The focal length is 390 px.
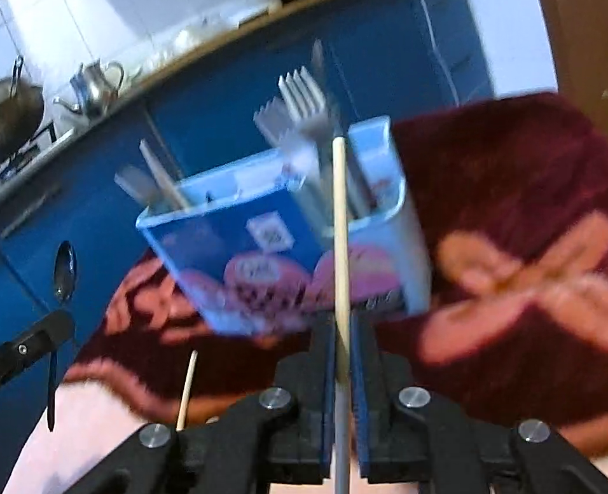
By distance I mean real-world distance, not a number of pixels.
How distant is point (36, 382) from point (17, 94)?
0.576 meters

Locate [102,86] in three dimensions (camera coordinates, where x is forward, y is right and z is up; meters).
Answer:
(0.920, -0.576, 0.435)

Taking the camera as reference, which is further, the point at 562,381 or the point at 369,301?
the point at 369,301

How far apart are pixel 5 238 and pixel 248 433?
2.331ft

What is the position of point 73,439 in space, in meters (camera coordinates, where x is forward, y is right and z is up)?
(0.283, -0.216, -0.179)

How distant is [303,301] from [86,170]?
0.564 meters

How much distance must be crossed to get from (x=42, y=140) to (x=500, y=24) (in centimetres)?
154.0

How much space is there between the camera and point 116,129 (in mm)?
634

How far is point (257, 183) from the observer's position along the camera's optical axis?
28.9 centimetres

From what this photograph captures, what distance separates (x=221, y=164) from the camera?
2.566 ft

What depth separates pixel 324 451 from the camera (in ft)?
0.232

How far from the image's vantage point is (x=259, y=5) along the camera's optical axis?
3.249ft

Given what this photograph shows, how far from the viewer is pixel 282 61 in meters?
0.804

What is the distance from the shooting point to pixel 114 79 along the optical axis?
0.954 metres

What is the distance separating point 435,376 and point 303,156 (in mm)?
164

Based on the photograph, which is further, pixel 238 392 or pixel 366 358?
pixel 238 392

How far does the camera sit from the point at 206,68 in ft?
2.317

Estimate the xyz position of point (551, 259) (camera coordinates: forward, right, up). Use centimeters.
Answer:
(23.7, 17.4, -1.1)

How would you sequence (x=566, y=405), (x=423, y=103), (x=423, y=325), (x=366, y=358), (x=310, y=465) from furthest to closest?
1. (x=423, y=103)
2. (x=423, y=325)
3. (x=566, y=405)
4. (x=366, y=358)
5. (x=310, y=465)

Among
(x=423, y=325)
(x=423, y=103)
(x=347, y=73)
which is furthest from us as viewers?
(x=423, y=103)

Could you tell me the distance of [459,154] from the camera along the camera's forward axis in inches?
14.63

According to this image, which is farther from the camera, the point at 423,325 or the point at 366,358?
the point at 423,325

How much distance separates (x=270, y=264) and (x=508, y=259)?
0.557ft
